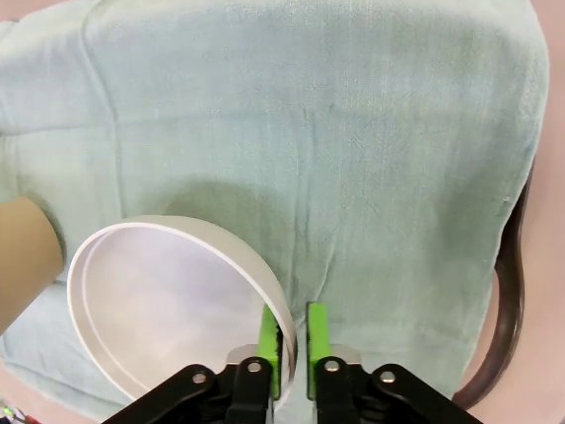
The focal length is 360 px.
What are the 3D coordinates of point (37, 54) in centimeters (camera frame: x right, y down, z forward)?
(-13.4, -8.8, 15.1)

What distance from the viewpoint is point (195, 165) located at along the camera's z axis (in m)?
0.169

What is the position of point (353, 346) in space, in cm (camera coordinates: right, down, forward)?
(3.9, 7.3, 18.4)

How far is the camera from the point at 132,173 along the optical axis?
0.586 feet

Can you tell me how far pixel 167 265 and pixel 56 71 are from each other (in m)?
0.122

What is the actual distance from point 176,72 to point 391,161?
0.102 m

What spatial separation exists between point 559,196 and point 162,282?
0.207 meters

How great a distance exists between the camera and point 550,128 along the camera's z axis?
0.443 ft

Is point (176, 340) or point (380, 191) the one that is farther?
point (176, 340)

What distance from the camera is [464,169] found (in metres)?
0.138

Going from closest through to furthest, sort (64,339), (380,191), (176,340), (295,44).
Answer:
(295,44)
(380,191)
(176,340)
(64,339)

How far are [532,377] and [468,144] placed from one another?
0.170 metres

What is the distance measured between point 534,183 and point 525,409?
6.69 inches

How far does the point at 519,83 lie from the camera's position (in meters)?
0.113

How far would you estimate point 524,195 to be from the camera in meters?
0.126

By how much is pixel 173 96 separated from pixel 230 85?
1.15 inches

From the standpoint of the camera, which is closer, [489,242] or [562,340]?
[489,242]

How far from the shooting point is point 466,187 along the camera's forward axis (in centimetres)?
14.0

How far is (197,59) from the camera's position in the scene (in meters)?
0.142

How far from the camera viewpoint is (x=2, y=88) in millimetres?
168

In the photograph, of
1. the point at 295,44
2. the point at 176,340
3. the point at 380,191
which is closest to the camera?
the point at 295,44

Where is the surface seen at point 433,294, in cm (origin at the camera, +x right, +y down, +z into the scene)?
(7.5, 4.0, 16.4)

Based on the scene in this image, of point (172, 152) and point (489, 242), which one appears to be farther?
point (172, 152)
